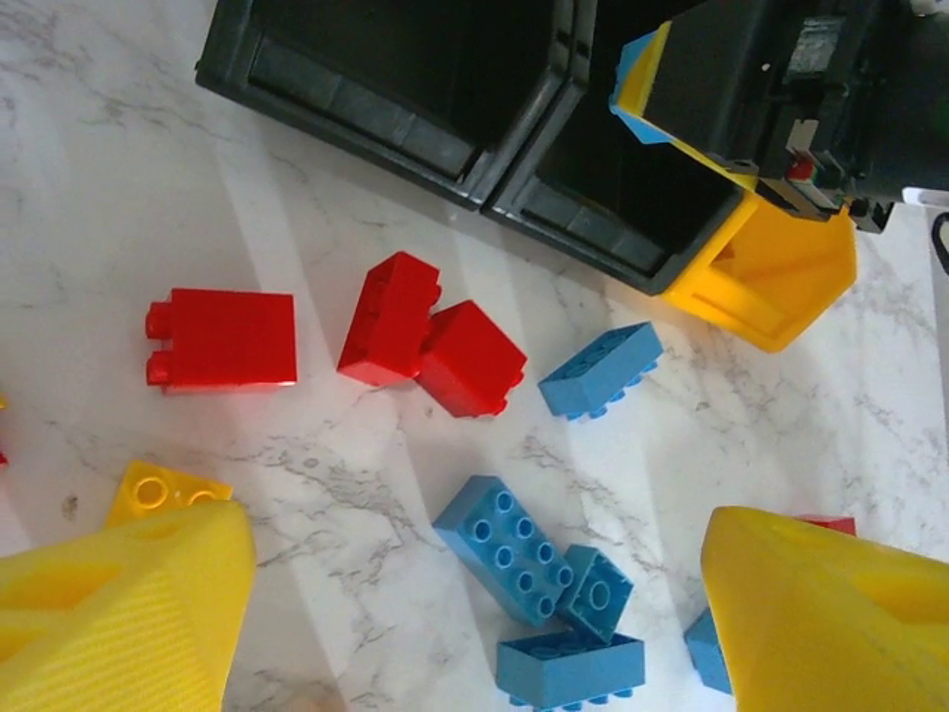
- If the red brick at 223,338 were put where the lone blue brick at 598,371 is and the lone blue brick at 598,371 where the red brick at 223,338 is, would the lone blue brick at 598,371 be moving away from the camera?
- No.
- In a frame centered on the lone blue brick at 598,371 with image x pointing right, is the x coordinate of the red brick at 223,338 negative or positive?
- Negative.
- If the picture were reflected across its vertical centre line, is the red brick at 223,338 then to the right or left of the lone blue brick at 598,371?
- Right.
